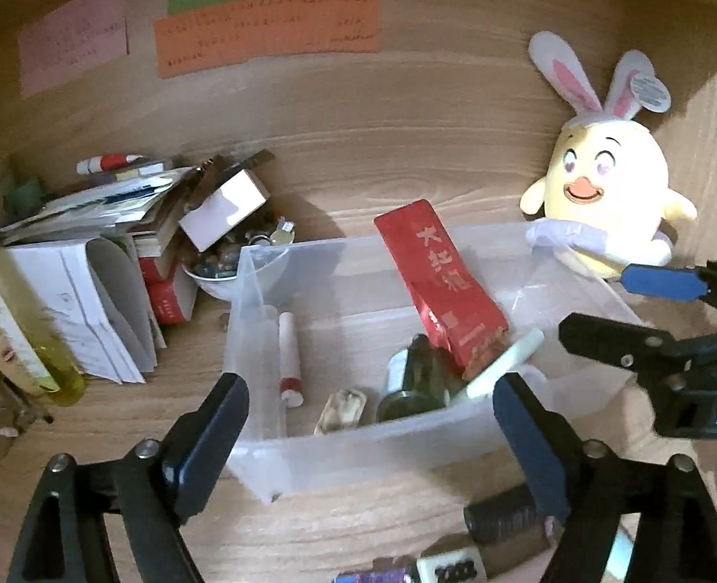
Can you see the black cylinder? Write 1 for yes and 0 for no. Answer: 1
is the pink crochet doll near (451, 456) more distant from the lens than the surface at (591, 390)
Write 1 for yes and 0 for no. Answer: I can't see the pink crochet doll here.
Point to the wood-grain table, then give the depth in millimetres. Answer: (349, 519), 173 millimeters
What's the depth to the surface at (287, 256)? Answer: 260 millimeters
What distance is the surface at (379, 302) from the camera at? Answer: 303 millimeters
